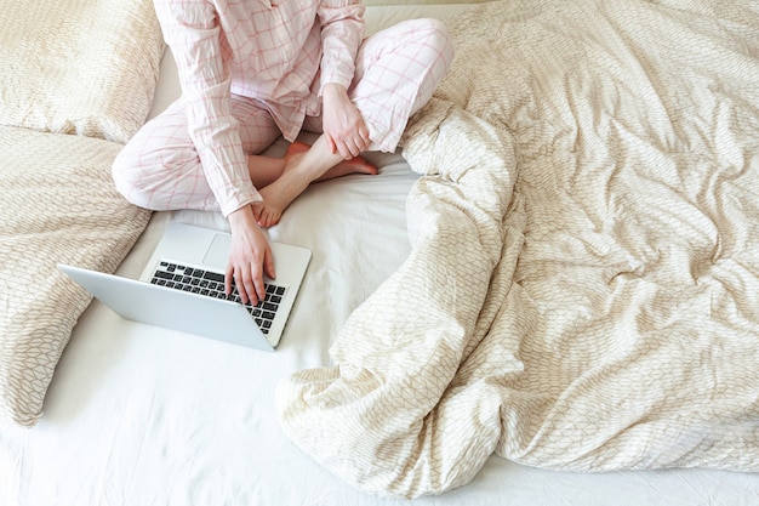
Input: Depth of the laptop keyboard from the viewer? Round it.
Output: 5 ft
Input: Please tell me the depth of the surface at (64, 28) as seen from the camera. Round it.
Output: 6 ft
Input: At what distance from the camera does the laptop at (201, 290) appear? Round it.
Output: 5 ft
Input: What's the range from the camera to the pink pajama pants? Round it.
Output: 5 ft
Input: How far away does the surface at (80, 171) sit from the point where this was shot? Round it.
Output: 5 ft
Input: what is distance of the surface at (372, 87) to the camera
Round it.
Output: 5 ft
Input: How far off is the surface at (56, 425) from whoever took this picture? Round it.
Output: 4 ft
